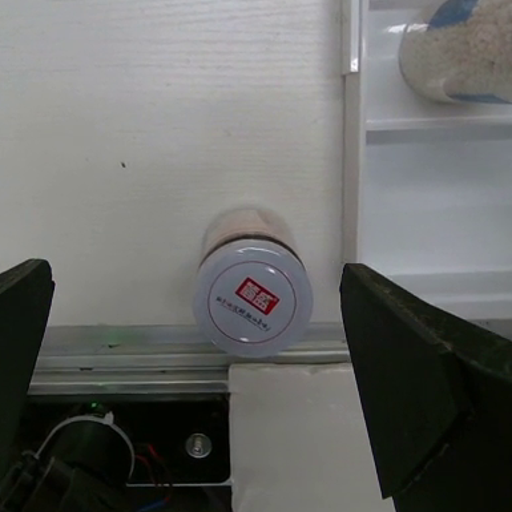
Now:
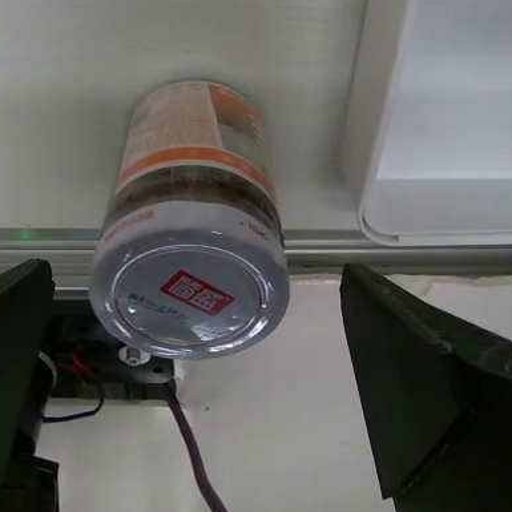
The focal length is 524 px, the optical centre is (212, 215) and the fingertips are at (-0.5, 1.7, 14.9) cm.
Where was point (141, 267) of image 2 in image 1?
[224, 277]
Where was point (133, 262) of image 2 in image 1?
[219, 274]
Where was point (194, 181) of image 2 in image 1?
[252, 235]
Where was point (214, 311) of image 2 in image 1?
[267, 311]
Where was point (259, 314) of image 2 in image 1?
[294, 314]
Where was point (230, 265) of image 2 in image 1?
[275, 273]
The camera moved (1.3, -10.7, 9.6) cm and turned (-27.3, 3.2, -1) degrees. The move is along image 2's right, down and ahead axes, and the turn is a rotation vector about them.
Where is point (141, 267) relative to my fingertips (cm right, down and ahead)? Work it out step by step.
Match in image 1: (224, 277)
Lens distortion: small
Corrected for the turn = (224, 277) rotated by (27.3, -3.2, 1) degrees = (195, 18)
Parallax in y = 18 - 267 = -249 px
Pixels from centre = 18 - 215 = -197 px
Depth = (focal length · move down - pixels from centre · move ahead) / parallax = (524 · (-10.7) - (-197) · 9.6) / (-249) = (-5606.8 - (-1891.2)) / (-249) = -3715.6 / (-249) = 14.9 cm
Right of the camera = (x - centre x) · depth / focal length = (141 - 212) · 14.9 / 524 = -2.0 cm
Down from the camera = (y - centre y) · depth / focal length = (267 - 215) · 14.9 / 524 = 1.5 cm
From the fingertips = (right, down, depth) - fingertips = (-2.0, 1.5, 14.9) - (-0.5, 1.7, 14.9) = (-1.5, -0.2, 0.0) cm
Between the fingers? yes
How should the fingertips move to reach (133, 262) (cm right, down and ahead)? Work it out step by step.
Match in image 1: (219, 274)
Lens distortion: small
Corrected for the turn = (219, 274) rotated by (27.3, -3.2, 1) degrees = (190, 15)
Parallax in y = 15 - 262 = -247 px
Pixels from centre = 15 - 215 = -200 px
Depth = (focal length · move down - pixels from centre · move ahead) / parallax = (524 · (-10.7) - (-200) · 9.6) / (-247) = (-5606.8 - (-1920)) / (-247) = -3686.8 / (-247) = 14.9 cm
Right of the camera = (x - centre x) · depth / focal length = (133 - 212) · 14.9 / 524 = -2.2 cm
Down from the camera = (y - centre y) · depth / focal length = (262 - 215) · 14.9 / 524 = 1.3 cm
From the fingertips = (right, down, depth) - fingertips = (-2.2, 1.3, 14.9) - (-0.5, 1.7, 14.9) = (-1.7, -0.4, 0.0) cm
Between the fingers? yes
